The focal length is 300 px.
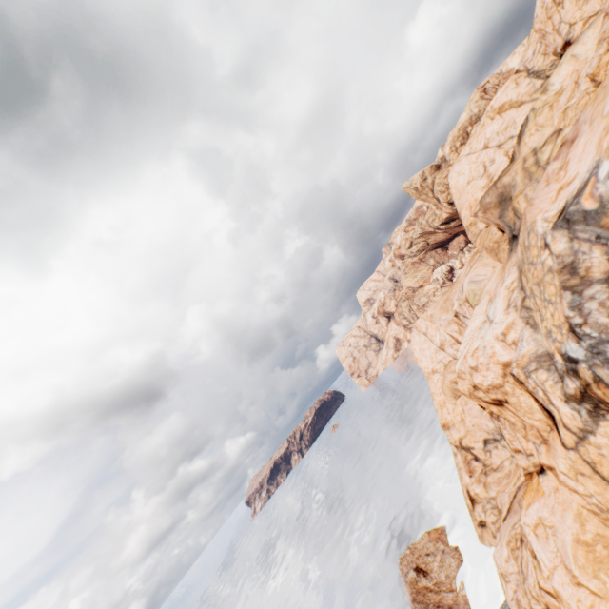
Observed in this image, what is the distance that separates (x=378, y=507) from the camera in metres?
60.2

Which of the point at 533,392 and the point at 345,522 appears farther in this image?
the point at 345,522

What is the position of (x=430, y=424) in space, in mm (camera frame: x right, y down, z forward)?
(27276, 26041, 65875)

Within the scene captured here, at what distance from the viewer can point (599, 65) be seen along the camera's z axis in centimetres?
1495

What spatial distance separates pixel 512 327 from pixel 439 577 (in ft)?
124

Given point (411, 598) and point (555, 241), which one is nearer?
point (555, 241)

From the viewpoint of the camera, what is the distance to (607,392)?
851 centimetres

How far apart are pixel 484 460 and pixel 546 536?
69.5 feet

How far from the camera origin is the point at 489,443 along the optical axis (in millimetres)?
35594

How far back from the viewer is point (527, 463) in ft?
71.4

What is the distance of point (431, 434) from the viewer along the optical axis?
205 ft

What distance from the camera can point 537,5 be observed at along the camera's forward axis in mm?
22906

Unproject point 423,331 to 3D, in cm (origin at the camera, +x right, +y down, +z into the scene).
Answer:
(1572, 357, 4009)

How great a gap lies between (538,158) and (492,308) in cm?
1115

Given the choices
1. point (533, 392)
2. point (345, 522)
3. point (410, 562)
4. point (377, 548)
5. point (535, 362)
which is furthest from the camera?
point (345, 522)

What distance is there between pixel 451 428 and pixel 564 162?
125ft

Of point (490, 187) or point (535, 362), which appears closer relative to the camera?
point (535, 362)

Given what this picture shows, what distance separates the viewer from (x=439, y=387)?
1575 inches

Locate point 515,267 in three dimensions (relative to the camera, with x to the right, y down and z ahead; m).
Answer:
(9.28, -1.61, 13.41)

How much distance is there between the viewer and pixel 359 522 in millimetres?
62719

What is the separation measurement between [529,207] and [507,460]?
111 feet

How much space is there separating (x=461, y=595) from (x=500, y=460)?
553 inches

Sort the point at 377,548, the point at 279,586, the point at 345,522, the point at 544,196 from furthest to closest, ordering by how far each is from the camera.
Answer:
the point at 279,586 > the point at 345,522 > the point at 377,548 > the point at 544,196
